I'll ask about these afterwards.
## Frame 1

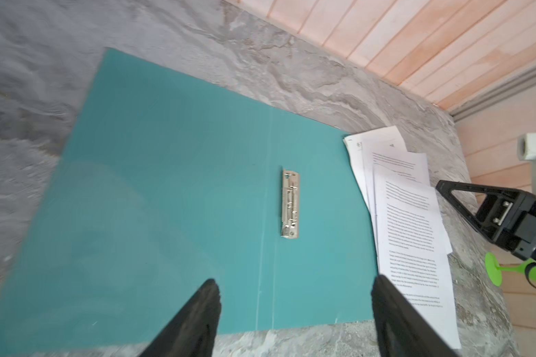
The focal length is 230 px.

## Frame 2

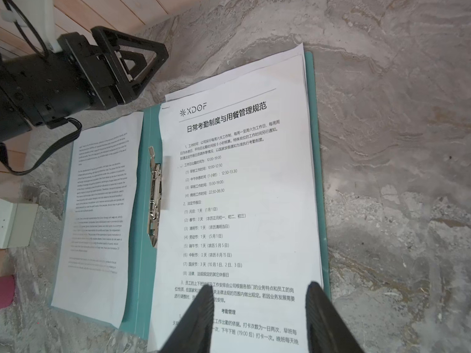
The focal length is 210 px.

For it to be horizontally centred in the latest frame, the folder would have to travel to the right.
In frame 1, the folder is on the left.
